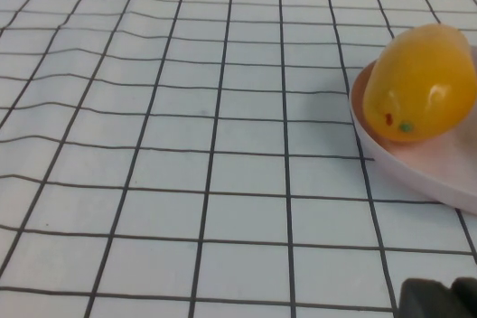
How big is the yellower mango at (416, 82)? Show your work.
Actual size: about 6.7 cm
Edge pixels: (403, 32), (431, 137)
Apparent size = sqrt((431 - 403)^2 + (137 - 32)^2) = 109 px
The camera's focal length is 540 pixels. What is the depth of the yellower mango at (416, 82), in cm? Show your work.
Distance = focal length * actual size / apparent size = 540 * 6.7 / 109 = 33.2 cm
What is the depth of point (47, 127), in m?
0.354
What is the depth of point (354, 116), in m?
0.338
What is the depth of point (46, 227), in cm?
29.0
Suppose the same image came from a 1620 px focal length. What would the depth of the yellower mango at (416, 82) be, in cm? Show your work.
Distance = focal length * actual size / apparent size = 1620 * 6.7 / 109 = 99.6 cm
